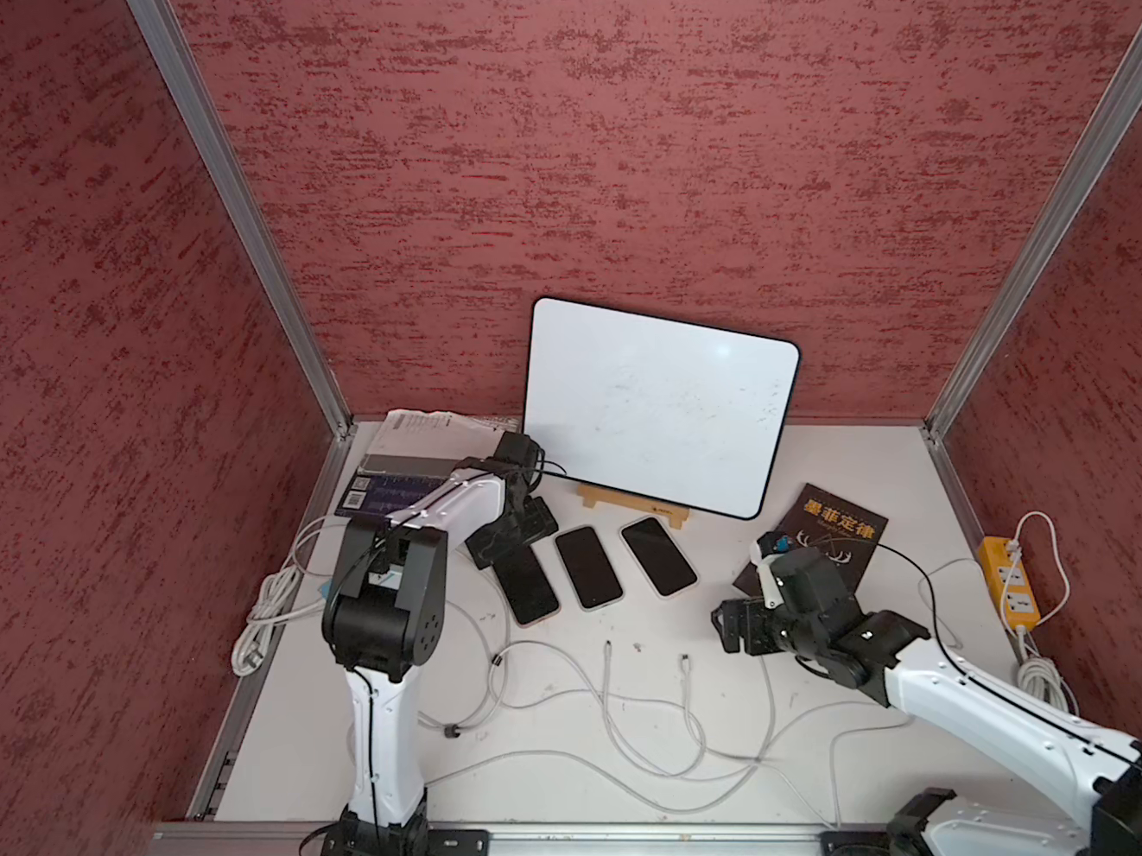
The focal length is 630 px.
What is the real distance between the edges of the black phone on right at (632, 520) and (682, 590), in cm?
15.0
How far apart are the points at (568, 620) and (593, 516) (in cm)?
19.7
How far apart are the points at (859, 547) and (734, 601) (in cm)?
36.2
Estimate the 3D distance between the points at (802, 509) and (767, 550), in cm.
32.7
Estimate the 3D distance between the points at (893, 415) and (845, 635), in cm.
78.1
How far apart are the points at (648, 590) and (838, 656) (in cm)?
41.0
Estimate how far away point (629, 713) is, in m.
0.873
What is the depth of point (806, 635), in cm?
68.6
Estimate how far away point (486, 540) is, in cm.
93.1
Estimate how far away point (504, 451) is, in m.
0.861
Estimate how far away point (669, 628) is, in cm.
98.1
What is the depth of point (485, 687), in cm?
89.4
